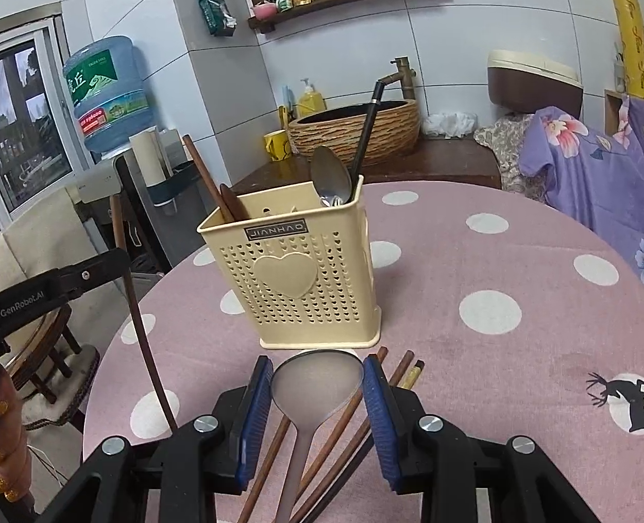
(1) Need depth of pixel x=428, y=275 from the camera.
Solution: 379 millimeters.
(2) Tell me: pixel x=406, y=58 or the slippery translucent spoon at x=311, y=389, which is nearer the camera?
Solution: The slippery translucent spoon at x=311, y=389.
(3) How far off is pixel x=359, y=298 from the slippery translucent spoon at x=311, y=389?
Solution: 168 millimeters.
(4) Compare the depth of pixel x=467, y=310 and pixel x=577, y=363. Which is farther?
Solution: Pixel x=467, y=310.
